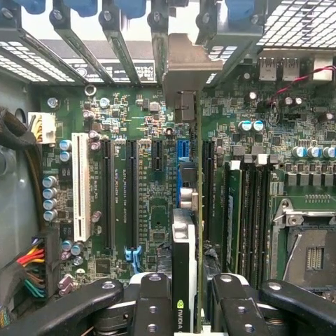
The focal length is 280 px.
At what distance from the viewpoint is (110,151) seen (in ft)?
0.723

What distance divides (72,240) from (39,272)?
33 mm

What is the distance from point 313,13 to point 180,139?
12.1 centimetres

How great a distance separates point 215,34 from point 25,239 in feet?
0.651

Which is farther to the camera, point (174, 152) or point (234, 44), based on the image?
point (174, 152)

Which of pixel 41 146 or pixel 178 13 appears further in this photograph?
pixel 41 146

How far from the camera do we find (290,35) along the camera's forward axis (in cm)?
16.6

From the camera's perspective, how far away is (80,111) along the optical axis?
225 mm

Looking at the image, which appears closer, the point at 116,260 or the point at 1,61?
the point at 1,61

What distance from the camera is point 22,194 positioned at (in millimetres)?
211

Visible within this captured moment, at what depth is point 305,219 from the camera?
231 mm

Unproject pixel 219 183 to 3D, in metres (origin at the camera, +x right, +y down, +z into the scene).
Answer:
(0.043, 0.013, 0.229)

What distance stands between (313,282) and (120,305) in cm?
21.3

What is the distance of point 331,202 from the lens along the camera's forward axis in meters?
0.231

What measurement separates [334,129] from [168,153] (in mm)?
141

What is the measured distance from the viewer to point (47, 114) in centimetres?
20.8

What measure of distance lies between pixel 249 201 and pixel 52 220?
16.2 centimetres

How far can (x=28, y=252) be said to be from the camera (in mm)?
197

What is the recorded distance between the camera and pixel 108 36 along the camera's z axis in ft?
0.401

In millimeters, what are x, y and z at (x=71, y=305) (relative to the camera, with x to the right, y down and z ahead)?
(-28, 41, 81)

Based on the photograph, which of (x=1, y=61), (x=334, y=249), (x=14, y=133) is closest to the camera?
(x=1, y=61)

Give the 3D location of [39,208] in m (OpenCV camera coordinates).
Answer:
(-0.105, 0.033, 0.225)

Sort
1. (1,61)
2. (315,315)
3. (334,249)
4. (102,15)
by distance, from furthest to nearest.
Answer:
(334,249) > (1,61) > (102,15) > (315,315)
